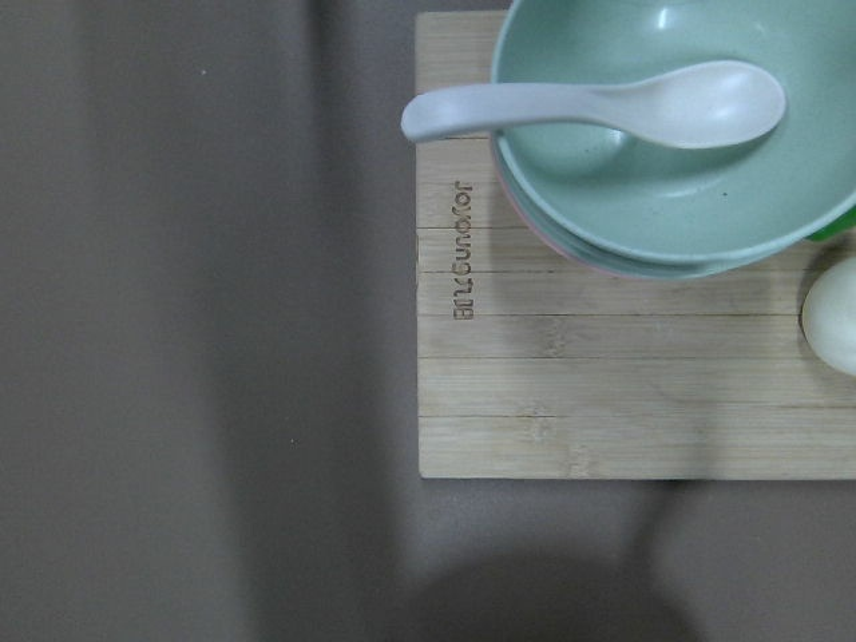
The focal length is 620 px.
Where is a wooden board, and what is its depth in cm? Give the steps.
Location: (561, 387)
Edges: (417, 307), (799, 307)
Span in pixels = 799 - 417 = 382 px
Actual span: about 19.7 cm
Depth = focal length * actual span / span in pixels = 620 * 19.7 / 382 = 32.0 cm
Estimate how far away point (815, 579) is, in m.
0.334
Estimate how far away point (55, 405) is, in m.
0.350
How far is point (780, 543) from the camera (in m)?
0.333
